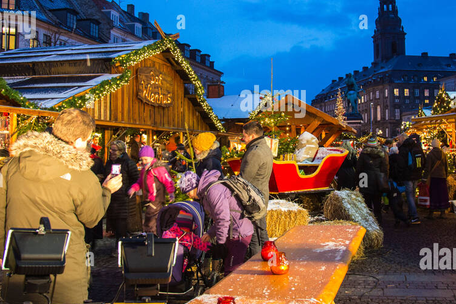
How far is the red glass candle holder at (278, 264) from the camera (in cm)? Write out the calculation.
Opposite edges: (278, 251), (278, 274)
Real size ≈ 18.3 cm
Apparent size = 274 - 251 = 23 px
Focal length ≈ 460 px
Distance from the camera = focal length × real size / apparent size = 460 × 18.3 / 23 = 366.0 cm
